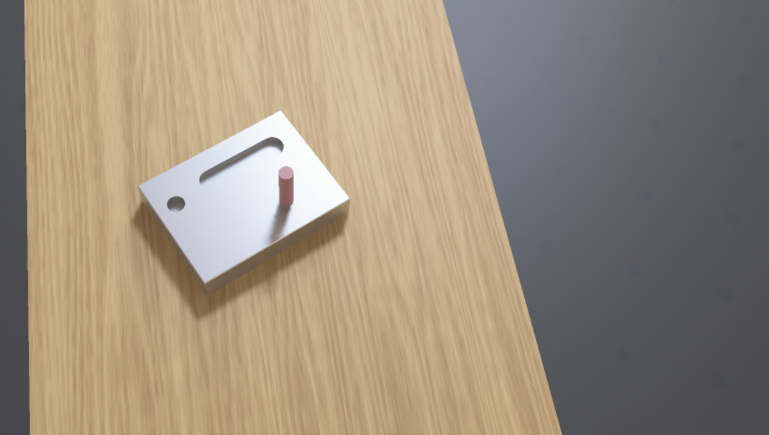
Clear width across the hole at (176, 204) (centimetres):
0.9
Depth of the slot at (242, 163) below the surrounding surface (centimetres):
0.5
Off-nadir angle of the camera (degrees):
28
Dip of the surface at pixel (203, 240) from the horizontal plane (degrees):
0
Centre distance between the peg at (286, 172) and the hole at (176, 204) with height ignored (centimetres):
5.4
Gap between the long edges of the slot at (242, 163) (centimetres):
1.2
